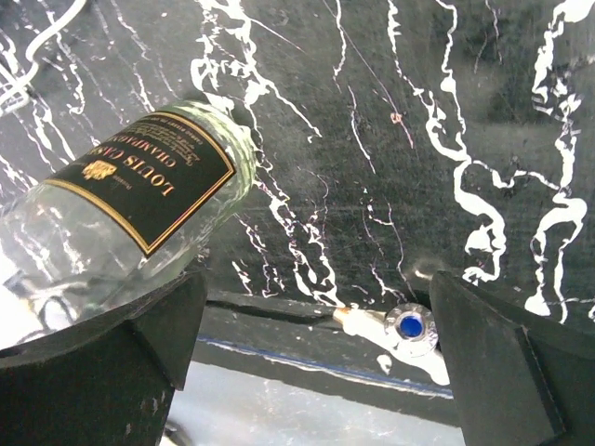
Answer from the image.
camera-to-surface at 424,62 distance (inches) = 7.4
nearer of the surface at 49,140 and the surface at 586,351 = surface at 586,351
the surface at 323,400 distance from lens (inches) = 18.6
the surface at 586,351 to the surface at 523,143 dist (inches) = 5.9
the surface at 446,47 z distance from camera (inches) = 7.1
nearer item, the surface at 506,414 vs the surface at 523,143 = surface at 506,414
